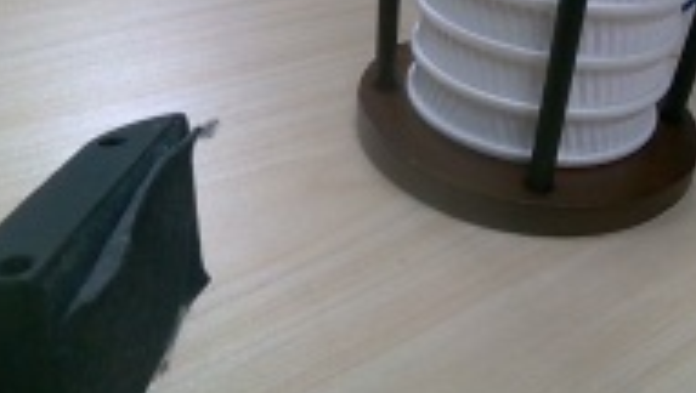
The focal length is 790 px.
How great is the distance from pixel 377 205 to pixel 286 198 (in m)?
0.025

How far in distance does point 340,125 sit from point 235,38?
2.86 inches

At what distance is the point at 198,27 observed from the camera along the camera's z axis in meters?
0.303

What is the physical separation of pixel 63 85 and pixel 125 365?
199mm

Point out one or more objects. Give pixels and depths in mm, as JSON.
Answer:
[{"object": "holder", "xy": [537, 169], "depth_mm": 203}]

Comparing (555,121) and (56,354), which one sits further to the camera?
(555,121)

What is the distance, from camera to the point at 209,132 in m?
0.242

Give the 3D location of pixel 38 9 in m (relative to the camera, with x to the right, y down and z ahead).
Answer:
(-0.119, -0.073, 0.308)

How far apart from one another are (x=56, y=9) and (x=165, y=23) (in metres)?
0.044

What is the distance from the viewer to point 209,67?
277mm

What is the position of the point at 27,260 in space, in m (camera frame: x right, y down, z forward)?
(-0.027, 0.005, 0.070)

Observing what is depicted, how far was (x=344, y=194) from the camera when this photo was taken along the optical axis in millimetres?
221

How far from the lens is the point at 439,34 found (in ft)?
0.704

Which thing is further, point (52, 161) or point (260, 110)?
point (260, 110)

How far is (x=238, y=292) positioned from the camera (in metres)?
0.188

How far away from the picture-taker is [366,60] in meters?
0.288

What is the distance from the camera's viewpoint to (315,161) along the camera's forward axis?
0.765 ft

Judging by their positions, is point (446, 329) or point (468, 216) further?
point (468, 216)
